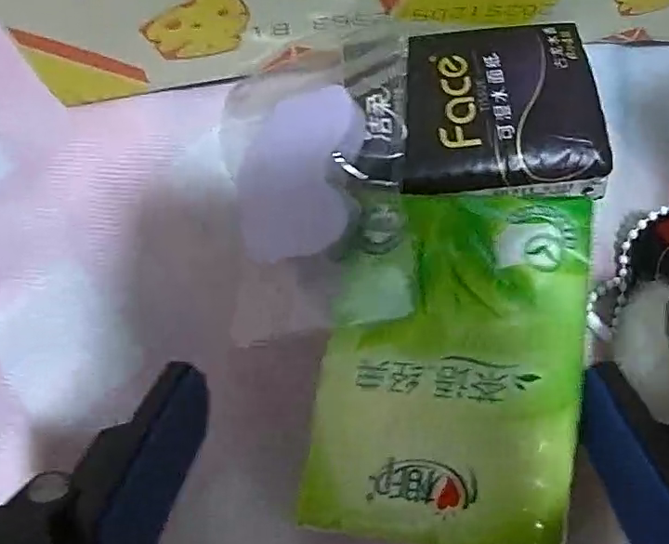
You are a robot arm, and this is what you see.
Input: the depth at the spot at (547, 7) in m? Answer in a sentence.
Output: It's about 0.138m away.
Input: Please compute the straight-line distance between the spot at (67, 122) and the spot at (229, 252). Report lengths in m. Tell me briefly.
Output: Around 0.068m.
Input: Okay, how far behind the spot at (591, 390) does the spot at (497, 125) sit in m? Tell me briefly.
Output: 0.027m behind.
Input: camera distance: the spot at (343, 218) less than the spot at (229, 252)? (yes/no)
Output: Yes.
Input: In this picture, how far from the camera is the spot at (67, 122) in m? Tell me briefly.
Output: About 0.156m.
Input: Can you tell how far the spot at (593, 278) is from the camera in m? Tell me briefly.
Output: Approximately 0.135m.
Input: Length of the straight line joining the spot at (547, 7) and the spot at (497, 125) in m? Answer in a sentence.
Output: It's about 0.044m.
